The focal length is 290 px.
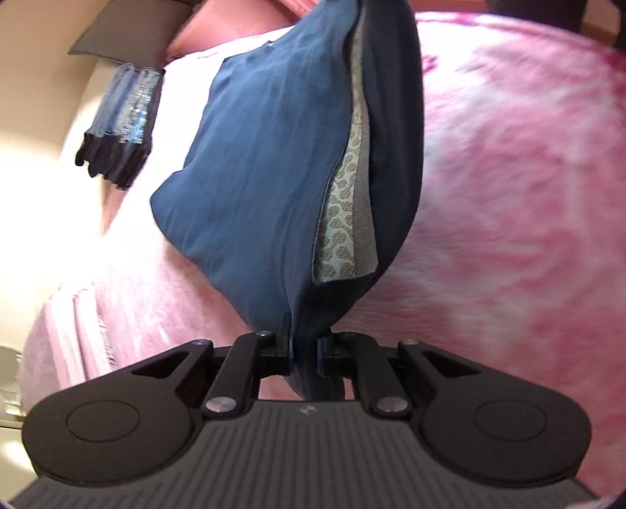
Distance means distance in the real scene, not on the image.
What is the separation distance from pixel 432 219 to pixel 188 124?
1.620ft

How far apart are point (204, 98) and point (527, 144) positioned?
1.680ft

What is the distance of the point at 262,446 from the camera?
0.05m

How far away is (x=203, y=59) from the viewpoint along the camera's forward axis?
547 millimetres

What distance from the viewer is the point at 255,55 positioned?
33.6 centimetres

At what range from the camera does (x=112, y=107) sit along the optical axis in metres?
0.60

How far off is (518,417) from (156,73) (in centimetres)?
110.1

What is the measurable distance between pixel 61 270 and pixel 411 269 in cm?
148.1

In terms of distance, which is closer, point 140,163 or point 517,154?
point 517,154

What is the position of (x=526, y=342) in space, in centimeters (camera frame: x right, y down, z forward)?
(12.5, 4.6, 13.1)

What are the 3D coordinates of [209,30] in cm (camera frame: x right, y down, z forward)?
(-35.7, -83.1, 76.8)

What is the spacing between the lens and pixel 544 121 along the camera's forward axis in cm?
12.8

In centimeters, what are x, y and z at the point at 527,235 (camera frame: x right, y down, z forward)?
(12.9, -1.6, 14.0)

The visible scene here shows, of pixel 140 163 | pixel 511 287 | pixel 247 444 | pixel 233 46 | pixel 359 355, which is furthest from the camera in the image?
pixel 140 163

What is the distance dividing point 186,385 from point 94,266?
4.233 feet

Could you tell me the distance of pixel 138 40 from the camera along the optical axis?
2.464ft

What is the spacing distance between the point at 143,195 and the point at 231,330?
0.54m

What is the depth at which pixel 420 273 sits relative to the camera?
183 millimetres

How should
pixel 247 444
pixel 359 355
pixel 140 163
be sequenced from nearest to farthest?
pixel 247 444 < pixel 359 355 < pixel 140 163

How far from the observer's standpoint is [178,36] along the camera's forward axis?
75.2cm

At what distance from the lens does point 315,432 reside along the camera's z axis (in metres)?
0.05

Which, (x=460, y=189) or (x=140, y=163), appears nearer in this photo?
(x=460, y=189)
